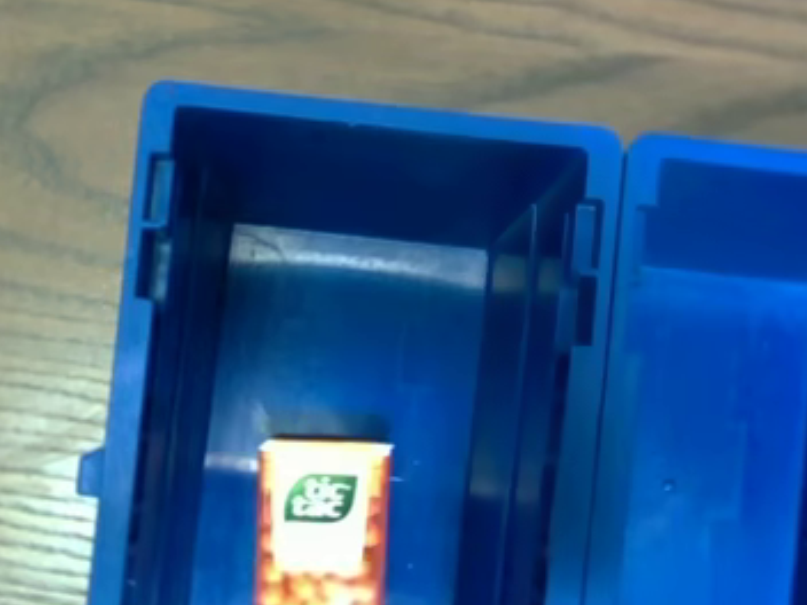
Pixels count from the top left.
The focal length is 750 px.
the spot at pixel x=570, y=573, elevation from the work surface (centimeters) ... 8.4
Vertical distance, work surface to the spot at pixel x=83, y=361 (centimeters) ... 0.0
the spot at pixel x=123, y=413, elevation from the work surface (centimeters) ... 8.4
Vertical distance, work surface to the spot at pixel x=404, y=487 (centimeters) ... 0.0
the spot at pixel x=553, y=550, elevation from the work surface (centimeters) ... 8.3
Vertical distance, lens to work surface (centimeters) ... 23.2
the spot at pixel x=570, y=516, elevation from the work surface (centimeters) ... 8.3
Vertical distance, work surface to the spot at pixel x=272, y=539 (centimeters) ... 3.5
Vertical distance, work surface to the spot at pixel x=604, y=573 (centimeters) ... 8.4
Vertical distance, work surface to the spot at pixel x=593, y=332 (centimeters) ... 8.4
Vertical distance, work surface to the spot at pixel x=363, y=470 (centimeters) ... 3.4
